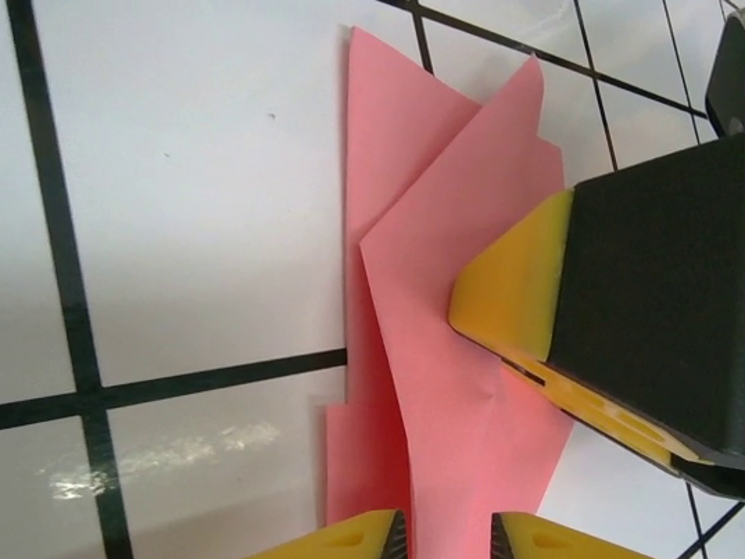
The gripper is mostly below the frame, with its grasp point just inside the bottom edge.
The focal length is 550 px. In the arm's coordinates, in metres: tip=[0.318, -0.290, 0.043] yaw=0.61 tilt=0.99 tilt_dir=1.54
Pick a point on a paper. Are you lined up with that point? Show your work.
Paper: pixel (444, 348)
Spot straight below the gripper: (339, 525)
Gap right in the image ≈ 0.028 m
Gap up in the image ≈ 0.044 m
Image right, in the arm's axes = (cos(yaw), sin(yaw)) = (cos(0.61), sin(0.61)) = (0.820, 0.573)
Image up, in the arm's axes = (-sin(yaw), cos(yaw)) = (-0.573, 0.820)
Move = gap right × image right + gap up × image up = 0.028 × (0.820, 0.573) + 0.044 × (-0.573, 0.820) = (-0.002, 0.052) m
Target = tip + move = (0.318, -0.290) + (-0.002, 0.052) = (0.316, -0.238) m
Length of the move = √((-0.002)² + 0.052²) = 0.052 m
Lined up (within 0.02 m)? 0.052 ≥ 0.02, so no
